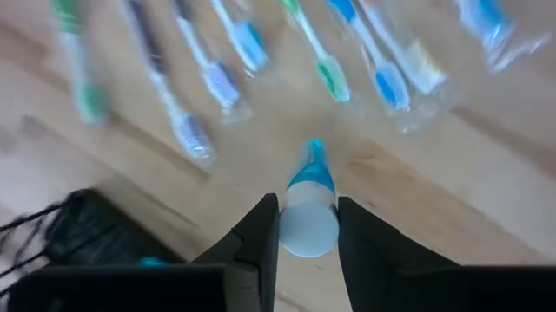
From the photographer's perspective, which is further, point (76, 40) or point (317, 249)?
point (76, 40)

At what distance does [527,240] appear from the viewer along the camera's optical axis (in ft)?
0.641

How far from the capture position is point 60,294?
0.036 meters

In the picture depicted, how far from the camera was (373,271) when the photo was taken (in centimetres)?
6.8

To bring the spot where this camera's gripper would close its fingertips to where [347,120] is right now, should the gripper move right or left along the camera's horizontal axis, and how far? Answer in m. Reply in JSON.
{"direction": "right", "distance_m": 0.039}

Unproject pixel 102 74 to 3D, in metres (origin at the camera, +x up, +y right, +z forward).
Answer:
(0.068, -0.143, 0.223)

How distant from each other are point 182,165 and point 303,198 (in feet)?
0.520

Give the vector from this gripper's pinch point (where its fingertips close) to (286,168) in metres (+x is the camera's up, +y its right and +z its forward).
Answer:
(0.012, -0.006, 0.106)

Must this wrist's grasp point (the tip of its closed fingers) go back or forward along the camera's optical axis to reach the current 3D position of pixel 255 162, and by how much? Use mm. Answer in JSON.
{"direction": "forward", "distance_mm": 108}

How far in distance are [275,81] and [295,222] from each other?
5.47 inches

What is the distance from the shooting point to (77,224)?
23.2 cm

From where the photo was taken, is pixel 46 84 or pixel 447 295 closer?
pixel 447 295

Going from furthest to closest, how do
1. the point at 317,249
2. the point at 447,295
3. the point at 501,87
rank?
the point at 501,87 > the point at 317,249 > the point at 447,295

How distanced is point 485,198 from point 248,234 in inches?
7.66

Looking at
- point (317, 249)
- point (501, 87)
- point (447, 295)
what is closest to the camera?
point (447, 295)

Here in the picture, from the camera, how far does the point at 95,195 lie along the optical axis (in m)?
0.234

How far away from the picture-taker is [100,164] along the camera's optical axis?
235 mm

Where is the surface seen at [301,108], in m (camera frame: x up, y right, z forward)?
(0.037, 0.016, 0.207)

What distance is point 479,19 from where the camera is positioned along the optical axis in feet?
0.597

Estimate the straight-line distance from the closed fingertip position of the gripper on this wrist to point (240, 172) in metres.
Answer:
0.118

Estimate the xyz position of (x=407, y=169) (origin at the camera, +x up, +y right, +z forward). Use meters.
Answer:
(-0.007, 0.091, 0.201)

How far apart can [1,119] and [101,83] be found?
10.1cm

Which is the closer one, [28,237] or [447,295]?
[447,295]

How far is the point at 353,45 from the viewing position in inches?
7.73

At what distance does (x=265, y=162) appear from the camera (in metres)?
0.216

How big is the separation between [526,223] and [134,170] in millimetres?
297
